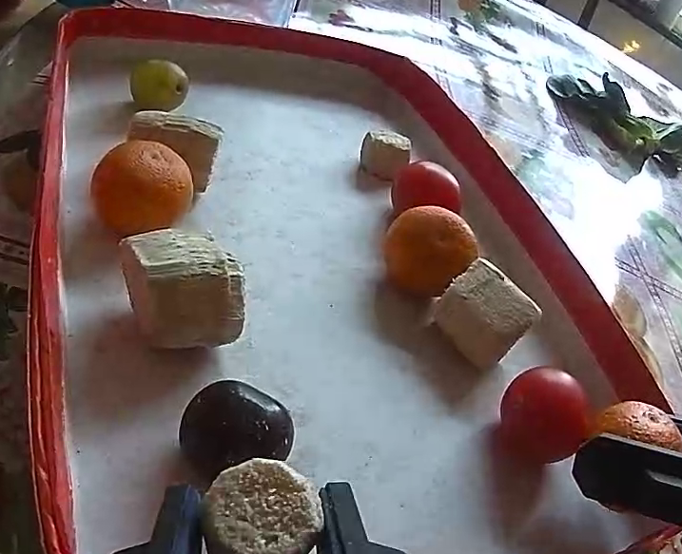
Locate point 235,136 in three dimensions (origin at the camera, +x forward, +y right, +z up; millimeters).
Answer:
(264, -47, 66)

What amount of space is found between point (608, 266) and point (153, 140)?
25.4 cm

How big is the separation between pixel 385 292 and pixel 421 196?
0.048m

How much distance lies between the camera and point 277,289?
202 mm

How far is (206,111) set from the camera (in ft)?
0.892

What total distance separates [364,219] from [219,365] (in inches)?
4.24

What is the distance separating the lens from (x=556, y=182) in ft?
1.224

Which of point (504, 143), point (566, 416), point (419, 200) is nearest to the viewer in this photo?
point (566, 416)

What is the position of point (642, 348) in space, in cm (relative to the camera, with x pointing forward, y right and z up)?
(27.1, 15.6, -3.1)

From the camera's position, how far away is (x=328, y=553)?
0.095 m

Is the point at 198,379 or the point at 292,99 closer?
the point at 198,379

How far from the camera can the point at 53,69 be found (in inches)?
8.13

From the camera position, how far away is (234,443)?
130 mm

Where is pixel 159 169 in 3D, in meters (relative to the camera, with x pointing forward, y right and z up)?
(0.186, -0.059, 0.037)

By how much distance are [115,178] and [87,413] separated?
79 mm

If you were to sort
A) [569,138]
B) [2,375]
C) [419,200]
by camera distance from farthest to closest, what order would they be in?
[569,138] → [419,200] → [2,375]

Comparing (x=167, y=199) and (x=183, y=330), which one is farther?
(x=167, y=199)

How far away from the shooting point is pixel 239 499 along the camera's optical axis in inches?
3.93

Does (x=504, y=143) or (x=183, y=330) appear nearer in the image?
(x=183, y=330)

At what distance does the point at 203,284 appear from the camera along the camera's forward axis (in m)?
0.152

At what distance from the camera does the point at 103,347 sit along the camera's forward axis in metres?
0.158

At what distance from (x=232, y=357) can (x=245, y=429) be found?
4.3 cm

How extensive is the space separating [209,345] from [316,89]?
0.207 meters
